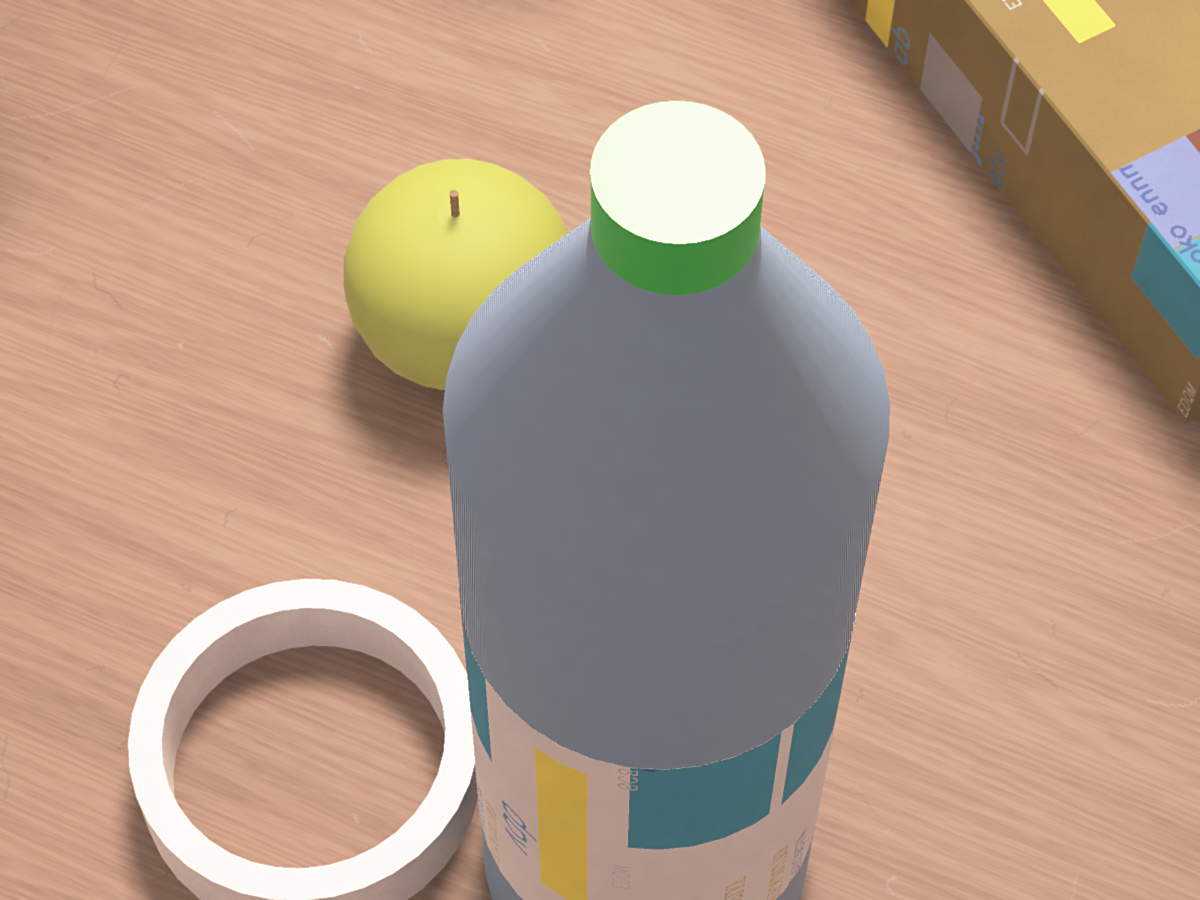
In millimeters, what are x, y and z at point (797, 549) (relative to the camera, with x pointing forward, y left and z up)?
(512, -37, -19)

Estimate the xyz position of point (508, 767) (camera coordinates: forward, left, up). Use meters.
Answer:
(0.616, 0.021, -0.072)

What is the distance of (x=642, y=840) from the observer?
61.3 cm

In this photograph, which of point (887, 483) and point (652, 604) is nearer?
point (652, 604)

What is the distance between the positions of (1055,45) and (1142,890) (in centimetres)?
24.7

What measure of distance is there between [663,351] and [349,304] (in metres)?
0.310

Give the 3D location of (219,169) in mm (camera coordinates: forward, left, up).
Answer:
(846, 119, 88)

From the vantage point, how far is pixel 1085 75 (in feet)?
2.594

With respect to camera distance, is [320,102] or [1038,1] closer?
[1038,1]

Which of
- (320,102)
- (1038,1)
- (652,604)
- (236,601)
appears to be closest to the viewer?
(652,604)

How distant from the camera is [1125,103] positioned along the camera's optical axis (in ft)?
2.577

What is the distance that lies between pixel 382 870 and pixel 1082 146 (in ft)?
0.944

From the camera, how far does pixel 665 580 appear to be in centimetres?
50.7

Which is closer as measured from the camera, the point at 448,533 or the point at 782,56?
the point at 448,533

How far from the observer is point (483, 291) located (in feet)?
2.484

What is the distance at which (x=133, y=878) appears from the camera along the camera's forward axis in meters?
0.729

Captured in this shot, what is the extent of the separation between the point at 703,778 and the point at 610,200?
6.64 inches

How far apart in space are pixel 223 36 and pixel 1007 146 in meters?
0.253

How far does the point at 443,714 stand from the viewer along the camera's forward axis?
73.5 cm

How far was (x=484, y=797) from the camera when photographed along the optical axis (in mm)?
662

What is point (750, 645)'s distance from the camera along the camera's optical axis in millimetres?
533

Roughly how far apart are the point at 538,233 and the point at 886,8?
0.528ft

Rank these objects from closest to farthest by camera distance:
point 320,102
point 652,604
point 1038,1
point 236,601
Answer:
point 652,604 < point 236,601 < point 1038,1 < point 320,102
